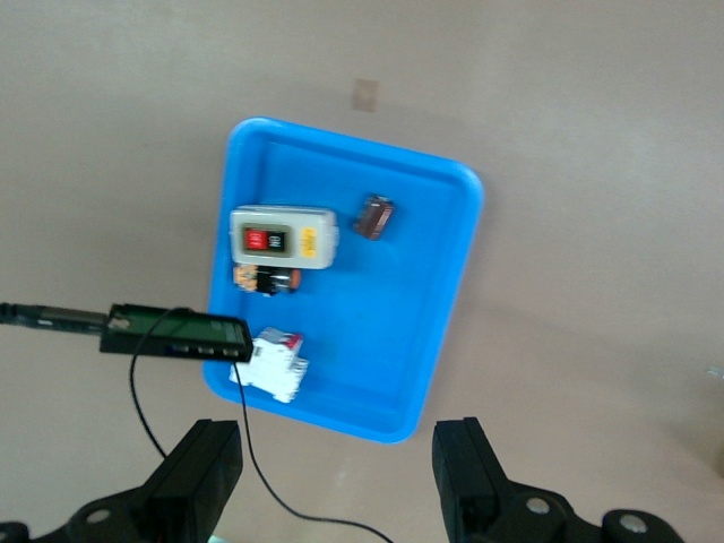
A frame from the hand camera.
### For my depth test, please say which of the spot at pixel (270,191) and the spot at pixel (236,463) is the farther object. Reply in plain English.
Of the pair the spot at pixel (270,191) and the spot at pixel (236,463), the one farther out is the spot at pixel (270,191).

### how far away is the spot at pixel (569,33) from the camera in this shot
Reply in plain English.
The range from the camera to the spot at pixel (569,33) is 39.5 cm.

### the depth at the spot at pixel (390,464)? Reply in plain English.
The picture puts the spot at pixel (390,464) at a depth of 55.9 cm.

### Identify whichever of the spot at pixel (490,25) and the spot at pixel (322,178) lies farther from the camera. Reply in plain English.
Comparing how far the spot at pixel (490,25) and the spot at pixel (322,178) are from the camera, the farther is the spot at pixel (322,178).

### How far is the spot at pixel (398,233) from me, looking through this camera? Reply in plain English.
The picture puts the spot at pixel (398,233) at a depth of 47.2 cm.

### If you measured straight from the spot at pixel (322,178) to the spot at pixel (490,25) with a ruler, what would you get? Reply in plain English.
The straight-line distance between the spot at pixel (322,178) and the spot at pixel (490,25) is 21.5 cm.

